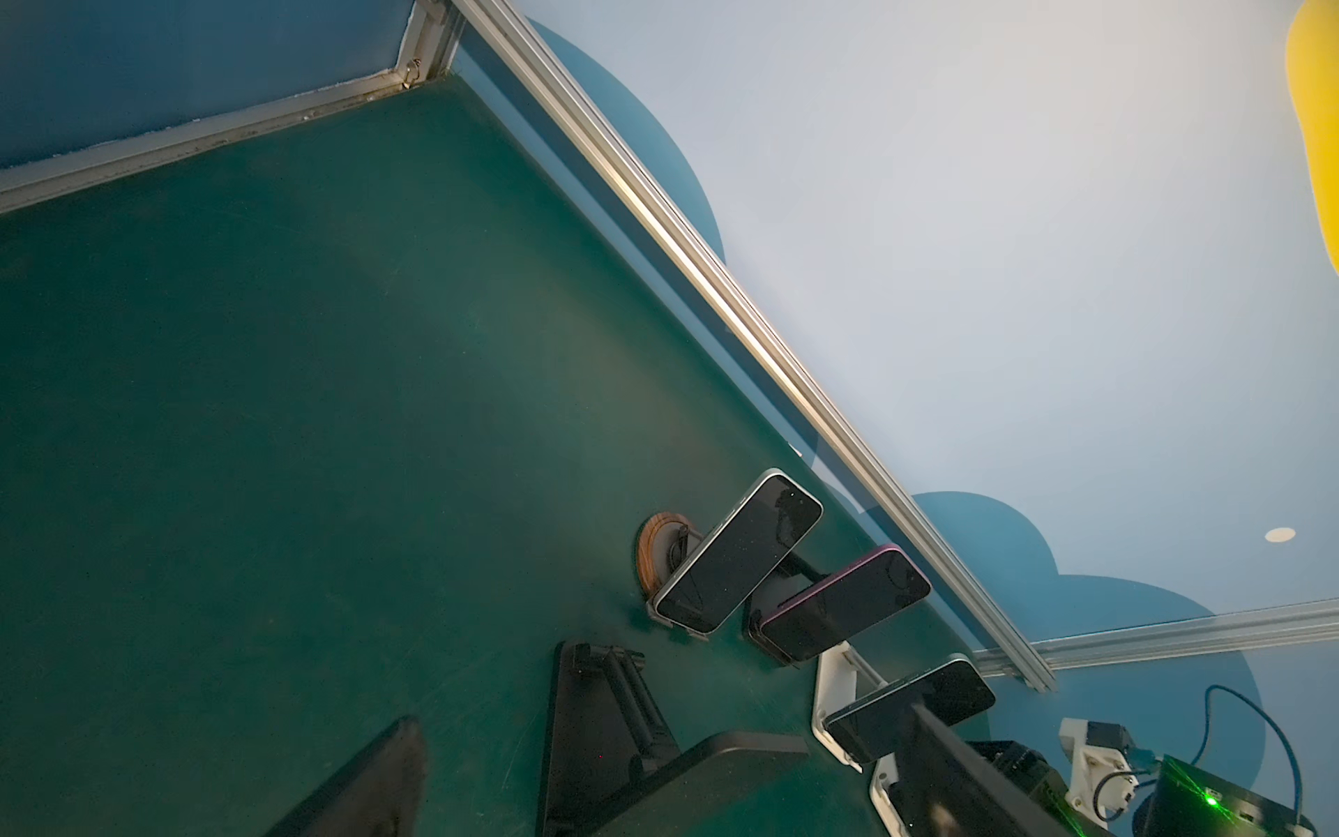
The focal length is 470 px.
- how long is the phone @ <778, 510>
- It comes to about 0.143 meters.
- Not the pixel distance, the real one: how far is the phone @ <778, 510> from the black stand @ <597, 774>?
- I'd say 0.204 meters.
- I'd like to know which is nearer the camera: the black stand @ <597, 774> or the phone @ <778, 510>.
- The black stand, I think.
